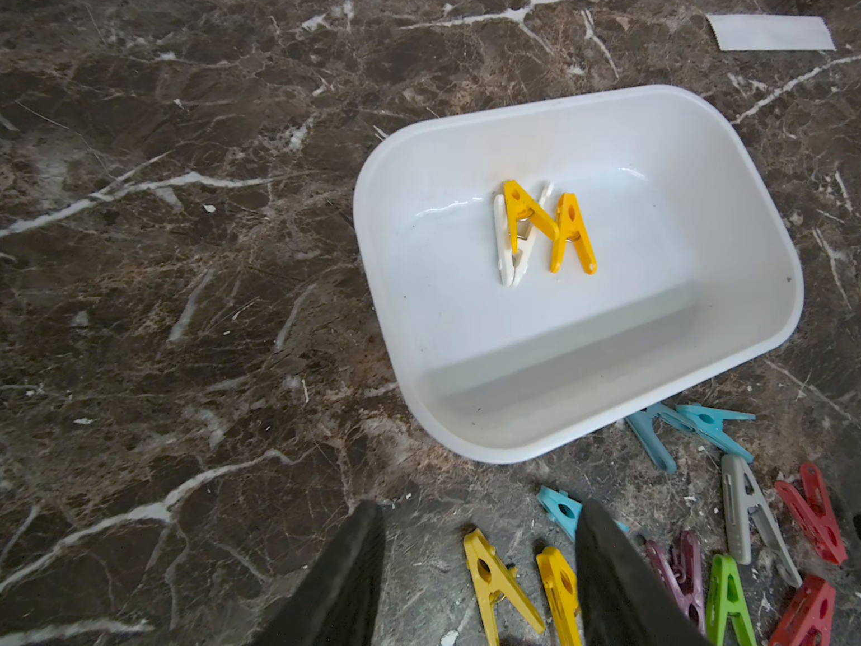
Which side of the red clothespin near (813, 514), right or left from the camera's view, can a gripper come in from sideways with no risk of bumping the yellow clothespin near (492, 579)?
right
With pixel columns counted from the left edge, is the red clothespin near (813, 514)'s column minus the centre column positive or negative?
positive
